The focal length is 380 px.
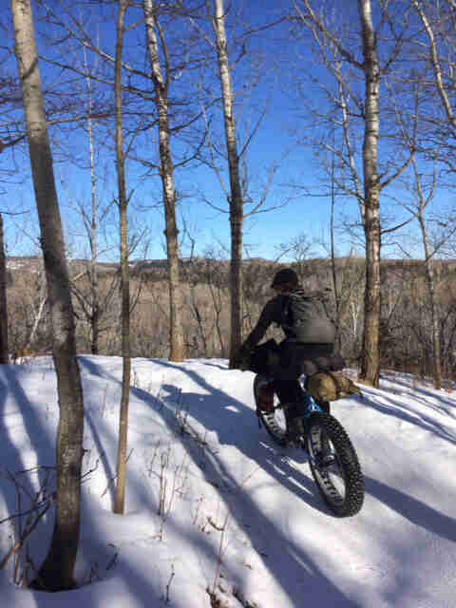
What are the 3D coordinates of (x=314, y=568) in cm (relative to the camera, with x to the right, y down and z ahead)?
(55, 166, 236)

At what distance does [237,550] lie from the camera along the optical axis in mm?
2469

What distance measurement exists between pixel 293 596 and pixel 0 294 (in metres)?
6.22

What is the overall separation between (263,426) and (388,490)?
60.7 inches

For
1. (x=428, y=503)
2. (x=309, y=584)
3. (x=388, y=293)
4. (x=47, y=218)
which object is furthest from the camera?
(x=388, y=293)

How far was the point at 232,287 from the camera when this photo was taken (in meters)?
7.34

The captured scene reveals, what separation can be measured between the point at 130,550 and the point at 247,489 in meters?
1.33

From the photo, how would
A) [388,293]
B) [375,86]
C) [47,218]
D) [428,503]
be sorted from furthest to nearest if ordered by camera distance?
1. [388,293]
2. [375,86]
3. [428,503]
4. [47,218]

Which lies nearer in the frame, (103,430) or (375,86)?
(103,430)

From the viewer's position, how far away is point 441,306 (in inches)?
843

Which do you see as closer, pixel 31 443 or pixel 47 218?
pixel 47 218

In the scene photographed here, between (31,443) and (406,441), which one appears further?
(406,441)

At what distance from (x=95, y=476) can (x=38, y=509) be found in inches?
21.1

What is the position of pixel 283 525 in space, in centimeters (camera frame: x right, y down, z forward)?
(41, 163, 276)

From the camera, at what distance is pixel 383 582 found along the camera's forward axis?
2232 millimetres

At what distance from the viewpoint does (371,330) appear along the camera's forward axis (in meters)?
6.75

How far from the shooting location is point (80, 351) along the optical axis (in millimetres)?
16625

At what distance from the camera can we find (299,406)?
3.38m

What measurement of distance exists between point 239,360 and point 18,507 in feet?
6.75

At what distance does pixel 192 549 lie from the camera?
2.32m

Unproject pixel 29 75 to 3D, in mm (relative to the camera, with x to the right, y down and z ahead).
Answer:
(-999, -1153, 1897)

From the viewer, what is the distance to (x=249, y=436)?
13.7 ft

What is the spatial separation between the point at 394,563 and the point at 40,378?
4.19 metres
